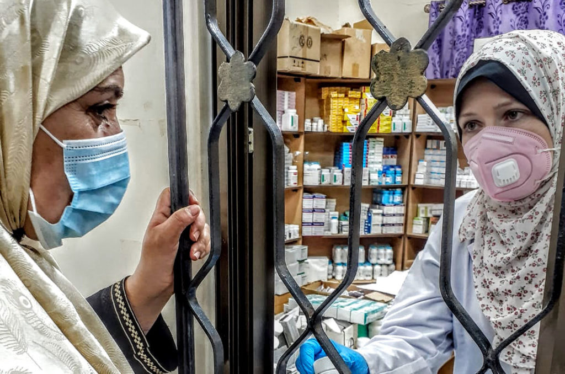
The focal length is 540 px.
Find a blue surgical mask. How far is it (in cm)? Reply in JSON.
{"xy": [87, 186], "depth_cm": 58.9}
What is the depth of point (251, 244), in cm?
59.4
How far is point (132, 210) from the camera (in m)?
0.78
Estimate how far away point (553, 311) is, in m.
0.47
